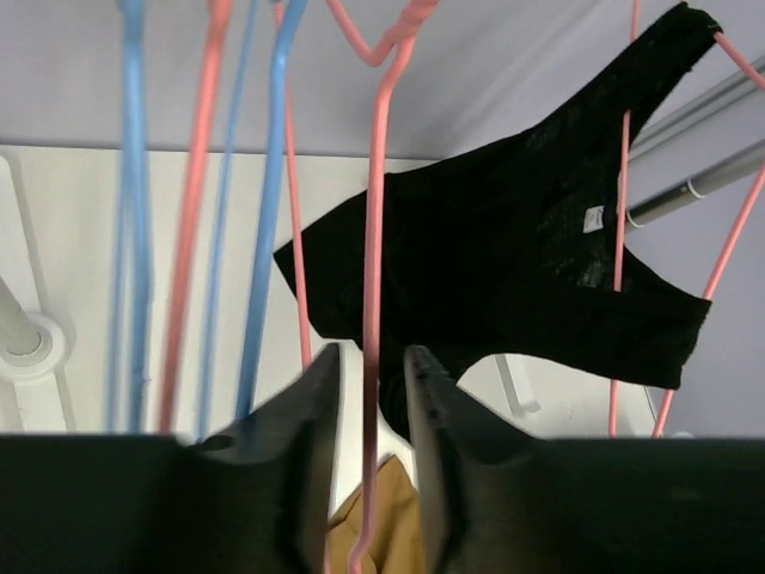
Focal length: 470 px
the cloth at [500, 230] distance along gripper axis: 11.2 in
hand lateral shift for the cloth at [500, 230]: right 4.8 in
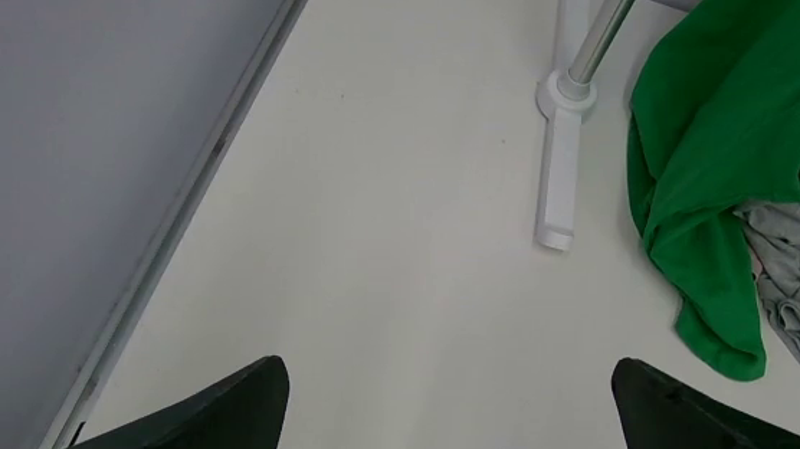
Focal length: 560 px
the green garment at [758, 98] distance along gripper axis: 12.3 in
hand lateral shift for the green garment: right 8.9 in
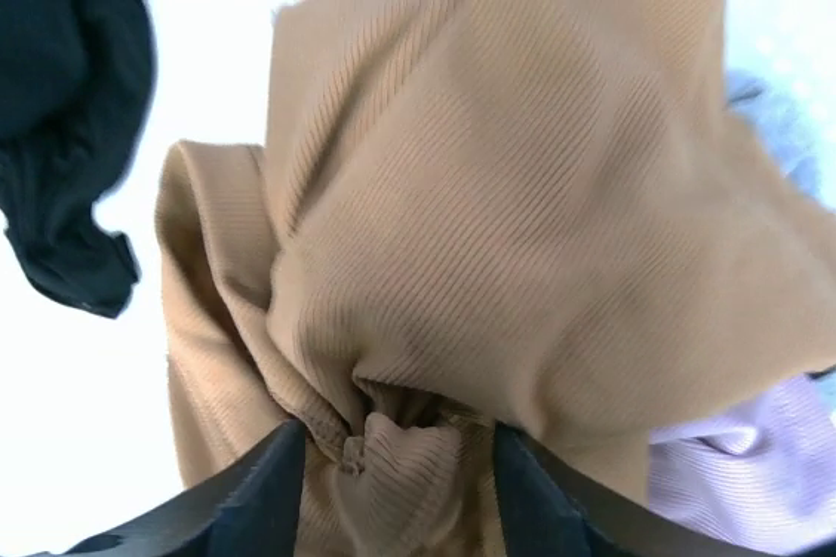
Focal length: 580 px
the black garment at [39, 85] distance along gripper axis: 8.5 in
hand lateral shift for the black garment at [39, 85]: left 7.3 in
